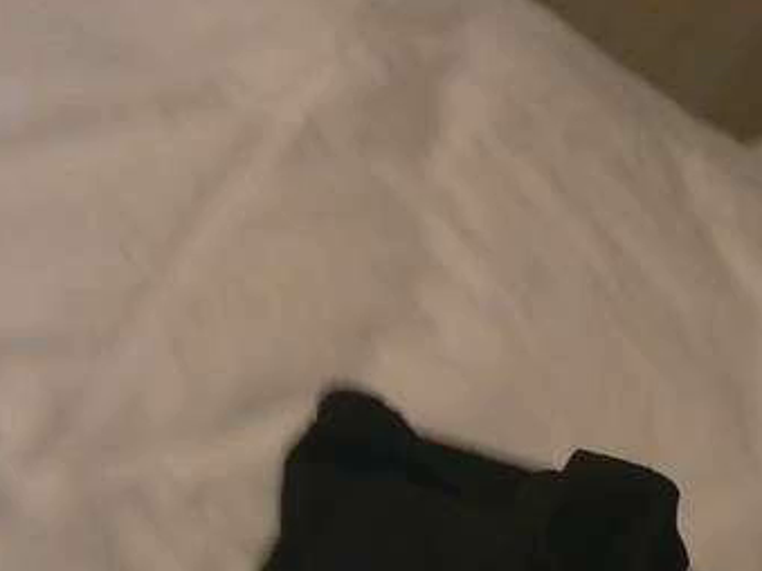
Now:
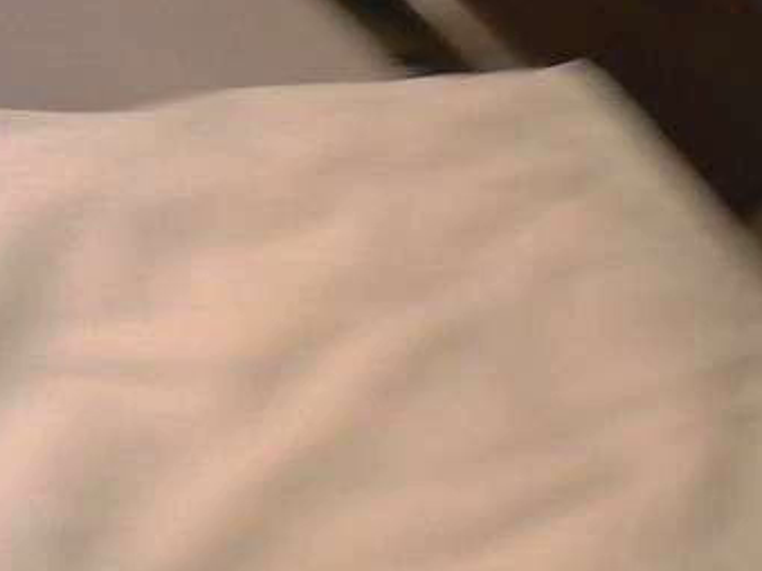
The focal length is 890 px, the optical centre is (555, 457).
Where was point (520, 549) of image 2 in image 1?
[49, 152]
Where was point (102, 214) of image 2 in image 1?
out of view
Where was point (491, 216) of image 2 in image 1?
out of view
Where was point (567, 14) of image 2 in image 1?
out of view
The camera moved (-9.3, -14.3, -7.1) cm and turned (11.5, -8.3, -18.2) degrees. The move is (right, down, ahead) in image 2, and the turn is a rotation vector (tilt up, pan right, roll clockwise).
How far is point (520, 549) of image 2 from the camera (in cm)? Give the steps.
Match in image 1: (49, 152)
Lens distortion: small
Corrected for the turn = (49, 152) rotated by (-11.5, 8.3, 18.2) degrees = (307, 245)
Parallax in y = 245 - 549 = -304 px
Pixels from centre = 245 - 457 = -212 px
Depth = (focal length × move down - pixels from centre × move ahead) / parallax = (890 × (-14.3) - (-212) × (-7.1)) / (-304) = (-12727 - 1505.2) / (-304) = -14232.2 / (-304) = 46.8 cm
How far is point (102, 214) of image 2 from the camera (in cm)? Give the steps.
Match in image 1: out of view, so can't triangulate
Depth by eye ≈ 40.3 cm
